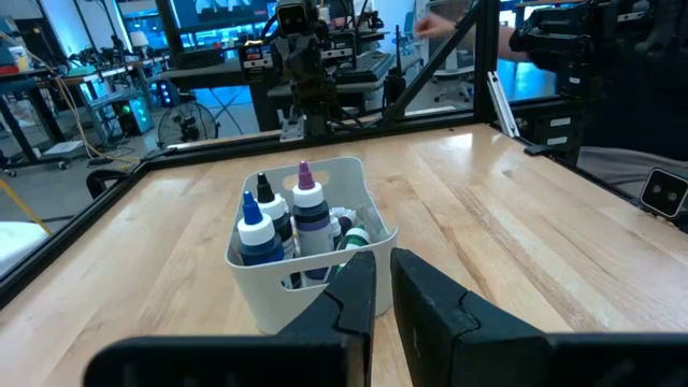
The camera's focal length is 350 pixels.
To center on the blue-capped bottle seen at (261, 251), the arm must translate left.
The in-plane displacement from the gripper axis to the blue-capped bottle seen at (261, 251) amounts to 7.6 cm left and 7.5 cm down.
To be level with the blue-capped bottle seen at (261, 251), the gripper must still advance 14.2 cm.
